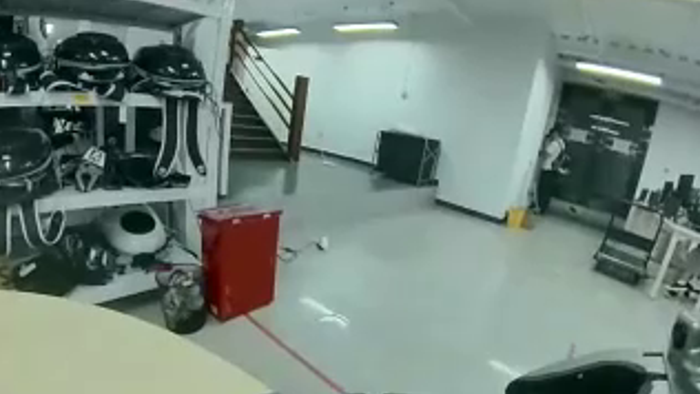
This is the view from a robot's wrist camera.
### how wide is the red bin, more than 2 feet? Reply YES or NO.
NO

